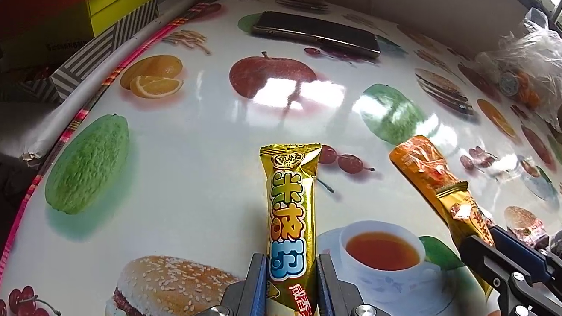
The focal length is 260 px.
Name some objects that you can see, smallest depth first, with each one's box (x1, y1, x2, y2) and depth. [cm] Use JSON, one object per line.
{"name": "orange snack package", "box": [389, 135, 459, 219], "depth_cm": 19.7}
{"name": "black smartphone", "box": [252, 11, 380, 59], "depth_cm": 28.6}

